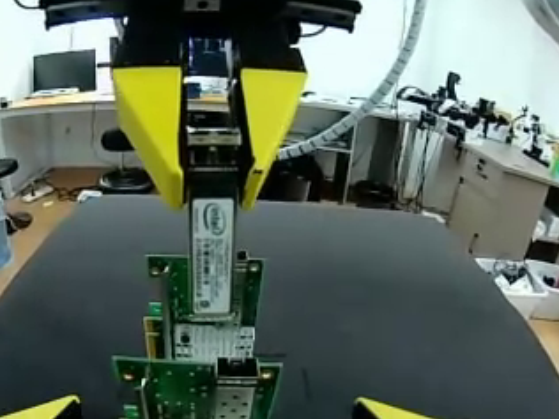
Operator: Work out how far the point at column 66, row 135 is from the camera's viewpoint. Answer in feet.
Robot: Around 9.3 ft.
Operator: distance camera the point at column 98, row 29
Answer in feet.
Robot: Around 8.6 ft.
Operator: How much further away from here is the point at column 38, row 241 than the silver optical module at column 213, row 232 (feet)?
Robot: Around 5.6 ft.
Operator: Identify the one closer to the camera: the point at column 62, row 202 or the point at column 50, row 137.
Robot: The point at column 62, row 202.
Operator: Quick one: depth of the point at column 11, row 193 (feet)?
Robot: Around 7.8 ft.
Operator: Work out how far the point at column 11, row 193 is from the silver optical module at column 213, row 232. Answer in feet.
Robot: Around 10.0 ft.
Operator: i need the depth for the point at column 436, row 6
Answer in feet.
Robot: Around 8.5 ft.
